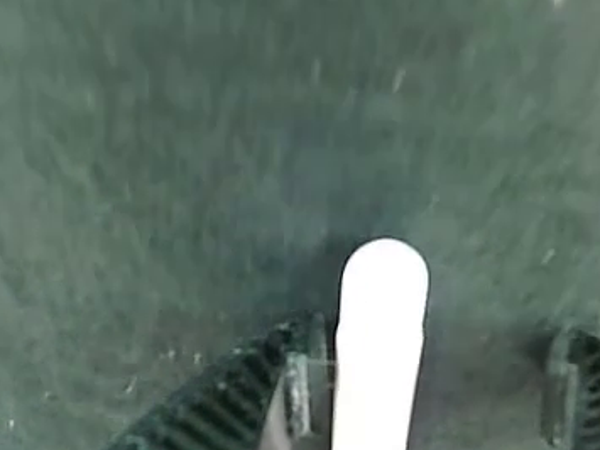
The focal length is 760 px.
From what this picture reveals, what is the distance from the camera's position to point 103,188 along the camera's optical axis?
0.374ft

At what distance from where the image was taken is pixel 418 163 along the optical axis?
0.338 feet

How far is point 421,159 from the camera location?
0.337ft

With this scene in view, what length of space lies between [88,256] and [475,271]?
0.06 m

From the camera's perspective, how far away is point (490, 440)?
142 millimetres

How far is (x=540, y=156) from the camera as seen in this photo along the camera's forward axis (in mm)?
100

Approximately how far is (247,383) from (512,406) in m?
0.05

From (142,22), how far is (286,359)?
5.2 cm

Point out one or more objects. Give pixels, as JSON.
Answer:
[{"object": "white pen", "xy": [379, 381]}]

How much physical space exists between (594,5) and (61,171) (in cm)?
7.5

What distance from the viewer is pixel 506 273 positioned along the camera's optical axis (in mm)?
114

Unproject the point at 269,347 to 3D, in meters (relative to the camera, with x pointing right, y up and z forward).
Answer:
(-0.005, -0.019, 0.121)

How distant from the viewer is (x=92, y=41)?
0.325ft

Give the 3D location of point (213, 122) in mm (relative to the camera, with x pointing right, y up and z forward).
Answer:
(-11, 14, 104)

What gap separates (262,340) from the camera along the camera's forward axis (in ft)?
0.40
